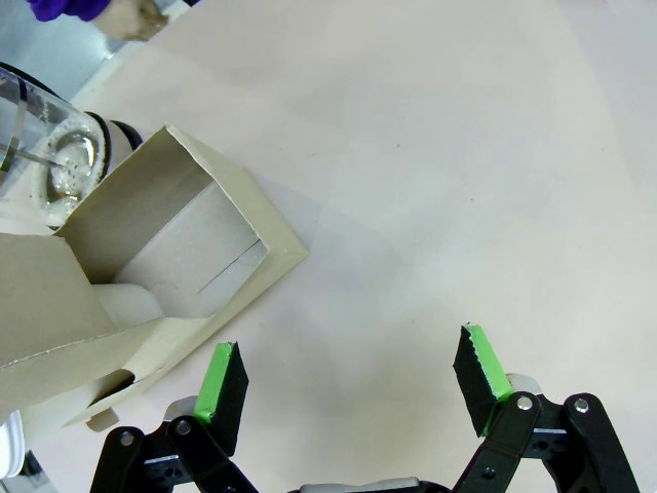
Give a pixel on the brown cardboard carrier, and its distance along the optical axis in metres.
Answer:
(175,251), 0.256 metres

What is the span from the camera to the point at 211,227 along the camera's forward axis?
25.3 centimetres

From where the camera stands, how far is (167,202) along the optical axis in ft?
0.775

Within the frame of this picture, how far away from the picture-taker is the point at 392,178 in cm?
23.7

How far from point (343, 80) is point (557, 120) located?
0.159 m

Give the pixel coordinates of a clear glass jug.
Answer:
(45,143)

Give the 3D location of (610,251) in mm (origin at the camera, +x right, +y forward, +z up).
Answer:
(200, 211, 1)

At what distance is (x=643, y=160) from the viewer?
0.208 metres

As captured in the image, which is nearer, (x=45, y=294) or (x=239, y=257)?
(x=45, y=294)

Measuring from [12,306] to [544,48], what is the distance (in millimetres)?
355

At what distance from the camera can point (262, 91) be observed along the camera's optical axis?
0.833ft

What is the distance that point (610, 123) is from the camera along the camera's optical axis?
0.214 meters

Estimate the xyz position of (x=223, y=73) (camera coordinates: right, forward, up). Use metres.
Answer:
(-0.082, 0.260, 0.139)

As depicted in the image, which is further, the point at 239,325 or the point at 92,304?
the point at 239,325

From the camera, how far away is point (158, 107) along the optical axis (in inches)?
10.51

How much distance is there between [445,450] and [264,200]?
207 millimetres

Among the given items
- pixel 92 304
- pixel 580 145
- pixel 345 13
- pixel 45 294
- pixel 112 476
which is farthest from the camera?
pixel 345 13

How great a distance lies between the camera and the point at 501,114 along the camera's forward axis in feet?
0.748

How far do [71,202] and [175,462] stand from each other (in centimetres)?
17.2
